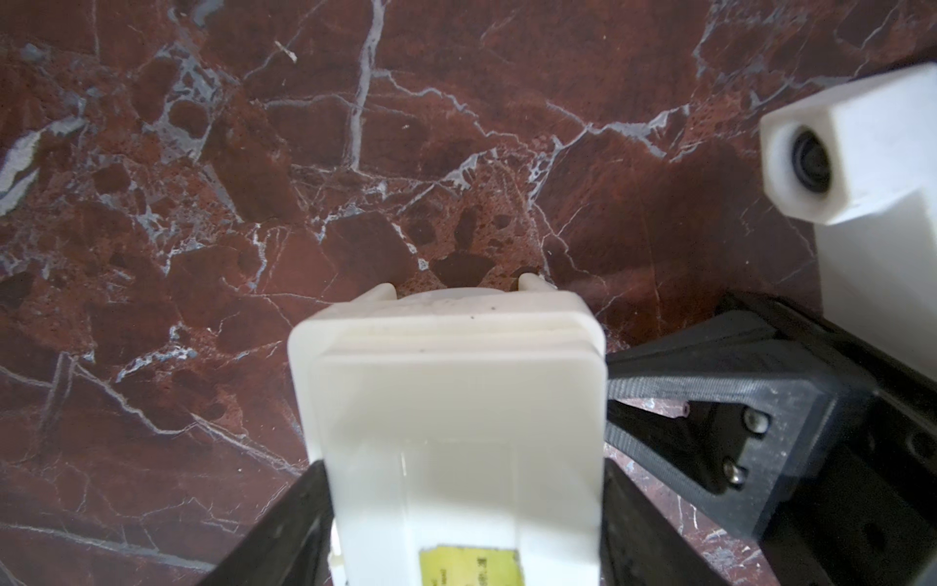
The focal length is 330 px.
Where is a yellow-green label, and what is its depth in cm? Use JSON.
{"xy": [450, 566], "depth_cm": 8.6}
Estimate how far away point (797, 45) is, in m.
0.145
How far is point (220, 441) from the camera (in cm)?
20.0
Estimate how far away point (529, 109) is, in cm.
15.5
